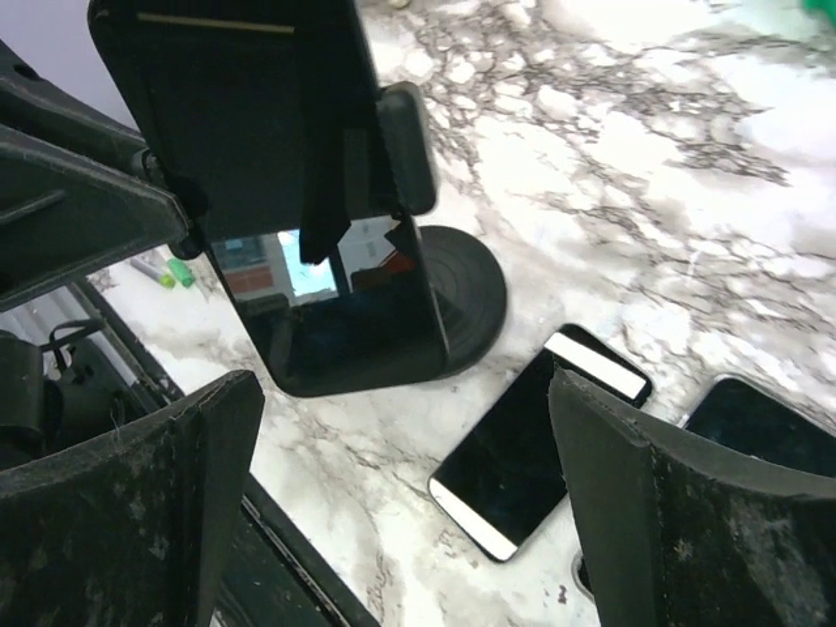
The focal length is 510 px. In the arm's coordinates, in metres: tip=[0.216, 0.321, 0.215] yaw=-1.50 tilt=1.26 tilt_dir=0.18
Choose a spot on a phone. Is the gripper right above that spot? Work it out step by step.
Phone: pixel (498, 483)
Where the gripper would land: (517, 453)
Gap right in the picture ~ -0.013 m
Gap up in the picture ~ -0.017 m
Picture right, in the arm's axes = (cos(yaw), sin(yaw)) = (cos(-1.50), sin(-1.50)) = (0.071, -0.997)
Picture up, in the arm's axes = (-sin(yaw), cos(yaw)) = (0.997, 0.071)
Move = gap right * picture right + gap up * picture up = -0.013 * (0.071, -0.997) + (-0.017) * (0.997, 0.071) = (-0.018, 0.012) m
New position = tip + move = (0.216, 0.321) + (-0.018, 0.012) = (0.198, 0.333) m
Distance to move = sqrt((-0.018)**2 + 0.012**2) = 0.022 m
Lined up (within 0.02 m)? 0.022 >= 0.02, so no
